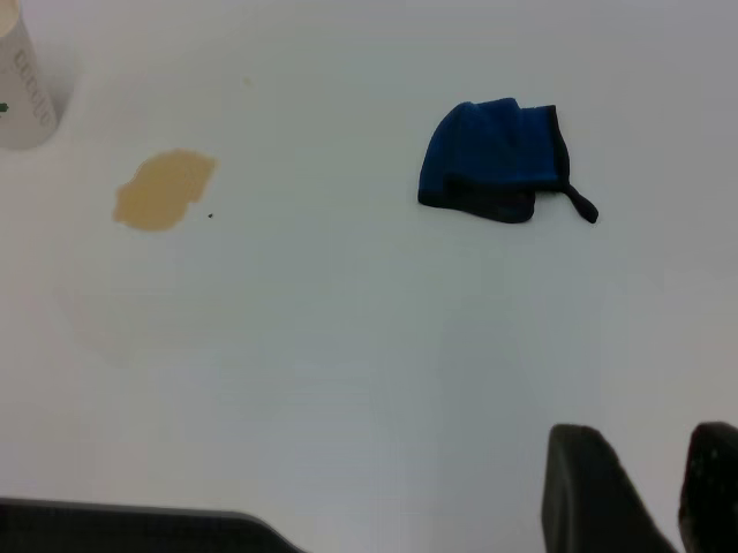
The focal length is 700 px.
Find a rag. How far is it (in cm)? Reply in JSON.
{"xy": [490, 161], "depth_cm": 60.8}
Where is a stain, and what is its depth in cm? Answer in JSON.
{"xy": [164, 190], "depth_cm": 62.3}
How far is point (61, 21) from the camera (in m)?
0.75
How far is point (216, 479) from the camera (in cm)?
48.2
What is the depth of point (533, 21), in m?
0.73
